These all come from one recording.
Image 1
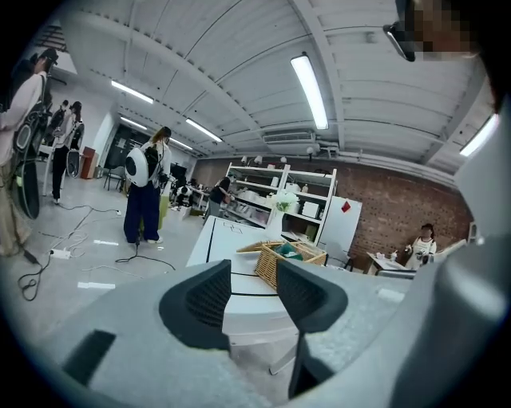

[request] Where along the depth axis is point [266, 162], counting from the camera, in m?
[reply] 3.71 metres
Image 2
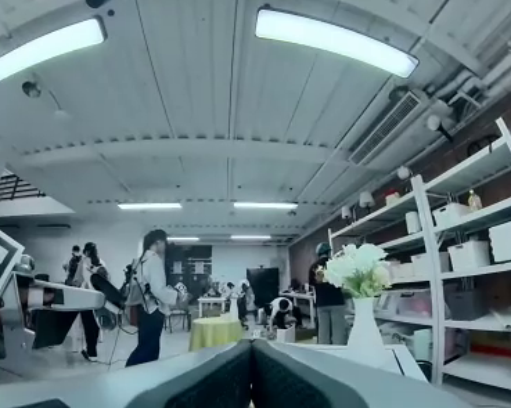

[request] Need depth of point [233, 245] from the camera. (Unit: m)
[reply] 5.53 metres
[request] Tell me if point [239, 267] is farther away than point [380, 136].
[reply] yes
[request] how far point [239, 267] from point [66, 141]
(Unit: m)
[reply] 4.56 metres
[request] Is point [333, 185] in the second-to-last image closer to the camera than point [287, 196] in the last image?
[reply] yes
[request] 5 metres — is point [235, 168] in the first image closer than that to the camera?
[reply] yes
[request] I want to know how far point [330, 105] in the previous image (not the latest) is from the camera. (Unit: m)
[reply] 1.54 metres
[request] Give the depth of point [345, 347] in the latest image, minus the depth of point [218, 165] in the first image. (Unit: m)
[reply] -4.53 metres
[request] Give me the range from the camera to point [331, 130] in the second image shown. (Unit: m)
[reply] 2.69 metres
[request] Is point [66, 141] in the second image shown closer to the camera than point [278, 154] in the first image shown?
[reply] yes
